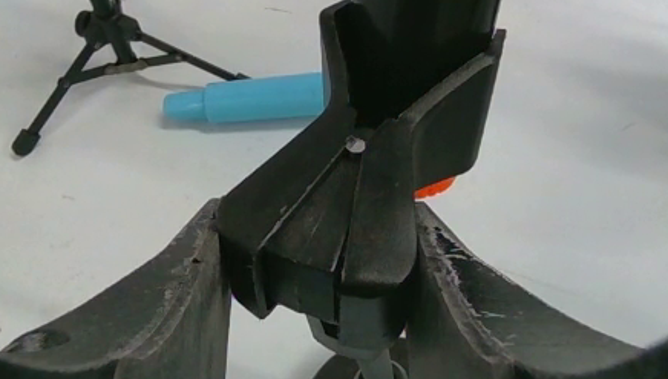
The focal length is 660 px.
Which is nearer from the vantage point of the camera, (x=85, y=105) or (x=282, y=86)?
(x=282, y=86)

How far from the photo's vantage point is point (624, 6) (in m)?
0.56

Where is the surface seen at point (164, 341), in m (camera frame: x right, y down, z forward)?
(-0.020, 0.018, 0.079)

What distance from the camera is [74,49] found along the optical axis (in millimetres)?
577

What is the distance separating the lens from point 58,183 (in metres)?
0.51

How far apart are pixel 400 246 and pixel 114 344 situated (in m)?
0.06

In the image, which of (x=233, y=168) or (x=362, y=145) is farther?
(x=233, y=168)

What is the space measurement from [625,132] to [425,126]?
40.8 centimetres

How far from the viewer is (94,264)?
471 mm

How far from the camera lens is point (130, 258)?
47.1 cm

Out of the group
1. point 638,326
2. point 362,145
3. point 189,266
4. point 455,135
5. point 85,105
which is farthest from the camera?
point 85,105

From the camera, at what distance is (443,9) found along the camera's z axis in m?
0.14

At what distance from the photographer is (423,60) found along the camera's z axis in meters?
0.14

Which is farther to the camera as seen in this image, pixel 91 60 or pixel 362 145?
pixel 91 60

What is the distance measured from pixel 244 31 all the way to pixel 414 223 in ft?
1.59

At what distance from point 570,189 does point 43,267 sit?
380mm

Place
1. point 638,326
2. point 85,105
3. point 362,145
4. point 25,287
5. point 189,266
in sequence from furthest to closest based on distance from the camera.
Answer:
point 85,105, point 25,287, point 638,326, point 362,145, point 189,266

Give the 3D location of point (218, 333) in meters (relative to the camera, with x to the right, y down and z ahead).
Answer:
(-0.019, 0.024, 0.112)

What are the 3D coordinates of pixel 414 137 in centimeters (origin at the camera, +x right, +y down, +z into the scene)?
(1.7, -1.1, 13.8)

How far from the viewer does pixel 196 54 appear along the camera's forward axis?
563 mm

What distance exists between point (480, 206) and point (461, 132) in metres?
0.33

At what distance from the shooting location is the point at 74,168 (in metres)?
0.51
